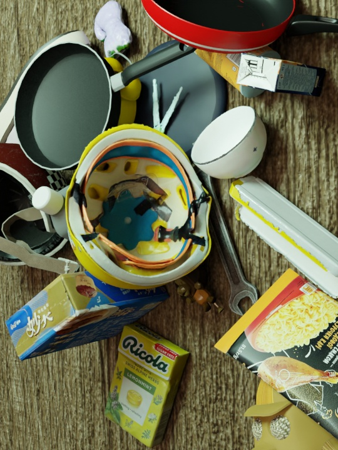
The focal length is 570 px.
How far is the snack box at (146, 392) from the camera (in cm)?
96.3
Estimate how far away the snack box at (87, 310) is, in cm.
91.3
